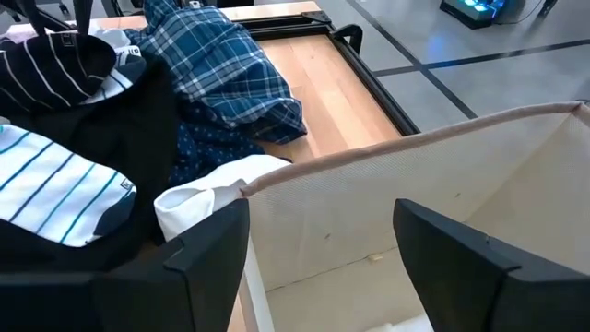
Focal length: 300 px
How far off is the plaid garment at (221,75) from whoever took this picture?
0.40 metres.
Does pixel (526,268) sit beyond the 0.1 metres mark from the camera?
No.
Which has more distance from the camera: pixel (259,148) or pixel (445,69)?
Pixel (445,69).
